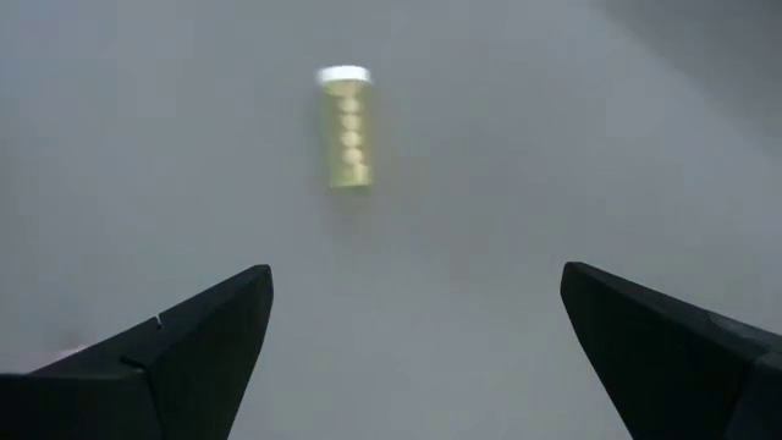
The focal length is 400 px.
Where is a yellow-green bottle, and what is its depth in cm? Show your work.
Location: (346, 128)
Edges: (344, 66), (345, 187)
Apparent span = √((345 - 344)² + (187 - 66)²) = 121 px
Real span ≈ 6.6 cm
Depth = focal length × real span / apparent span = 400 × 6.6 / 121 = 21.8 cm
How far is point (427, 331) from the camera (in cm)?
23.4
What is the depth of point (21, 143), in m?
0.254
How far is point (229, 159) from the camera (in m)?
0.239
